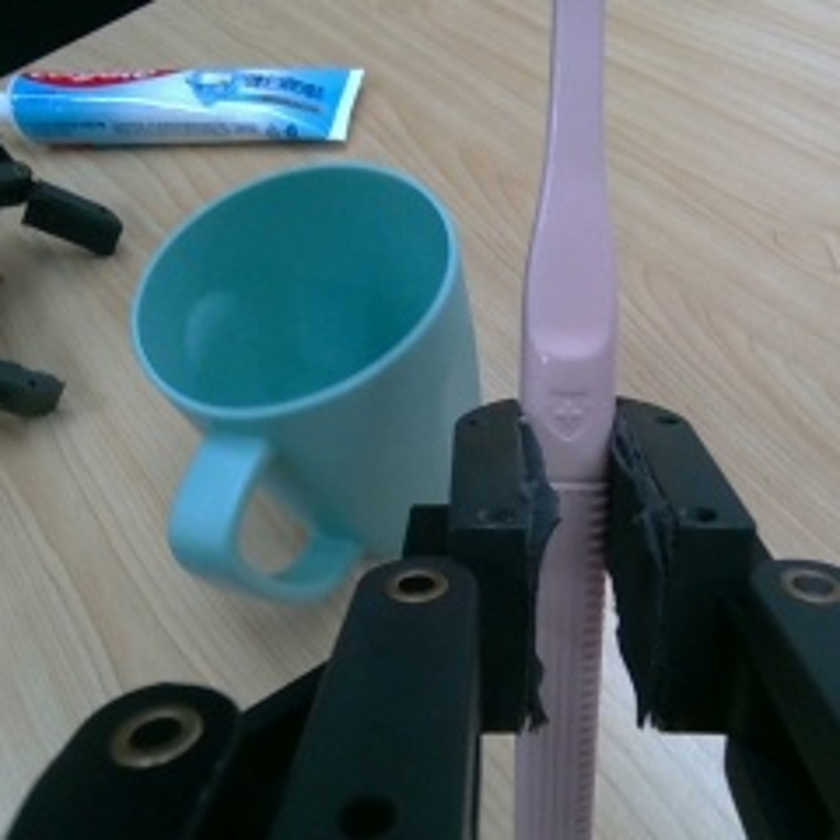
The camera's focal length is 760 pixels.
grip width for the teal mug near <302, 327> (inches) ... 2.9
the teal mug near <302, 327> span (inches) ... 4.7
the teal mug near <302, 327> depth (from camera) (inches) ... 9.4
